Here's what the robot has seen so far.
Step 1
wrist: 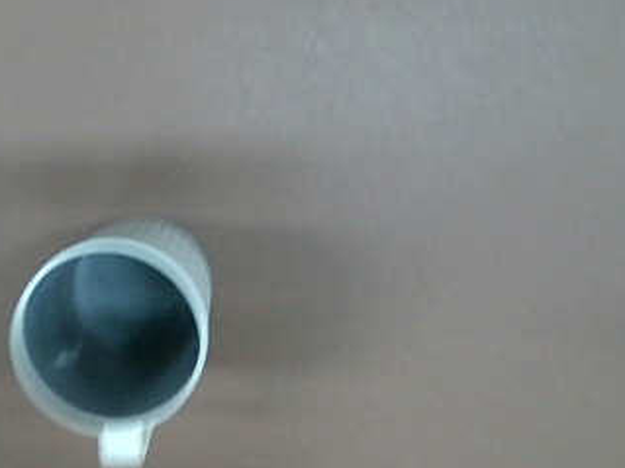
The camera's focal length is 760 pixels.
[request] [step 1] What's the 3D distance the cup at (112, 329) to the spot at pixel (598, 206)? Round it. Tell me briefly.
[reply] approx 26 cm
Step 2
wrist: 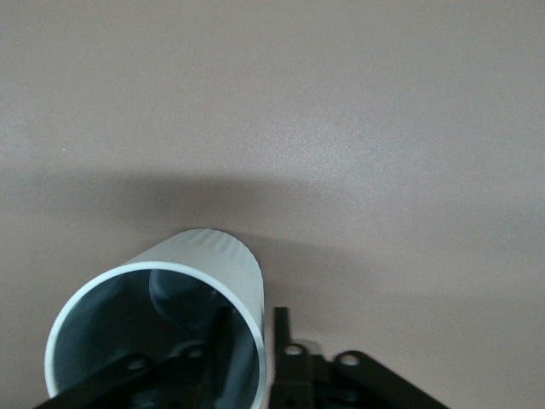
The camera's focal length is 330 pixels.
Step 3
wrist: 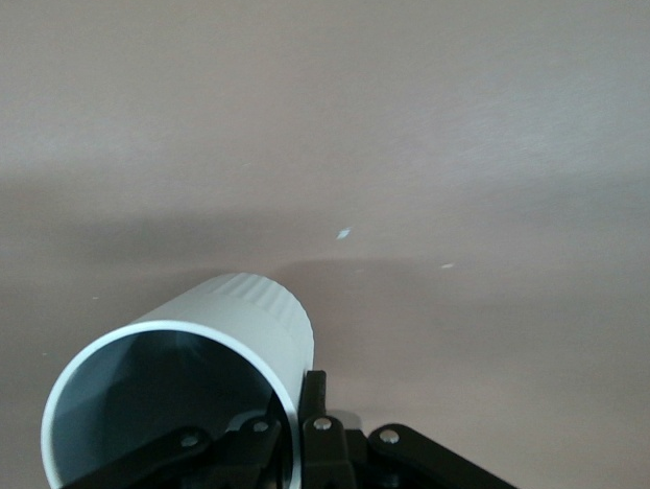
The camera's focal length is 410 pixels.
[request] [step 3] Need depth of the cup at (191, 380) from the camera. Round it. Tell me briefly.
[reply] That's 21 cm.
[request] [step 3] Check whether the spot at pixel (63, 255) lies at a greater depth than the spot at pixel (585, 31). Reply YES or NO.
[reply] YES
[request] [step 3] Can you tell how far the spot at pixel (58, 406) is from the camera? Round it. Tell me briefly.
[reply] I'd estimate 13 cm.
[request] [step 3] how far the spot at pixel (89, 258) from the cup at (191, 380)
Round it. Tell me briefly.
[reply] Approximately 12 cm.
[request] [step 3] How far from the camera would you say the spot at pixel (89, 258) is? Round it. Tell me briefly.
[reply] The camera is 27 cm from the spot at pixel (89, 258).
